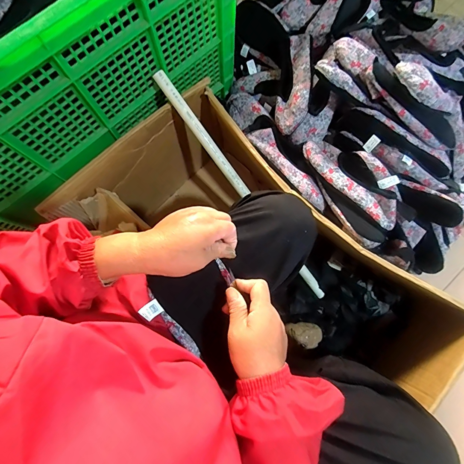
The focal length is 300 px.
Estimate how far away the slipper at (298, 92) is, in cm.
70.9
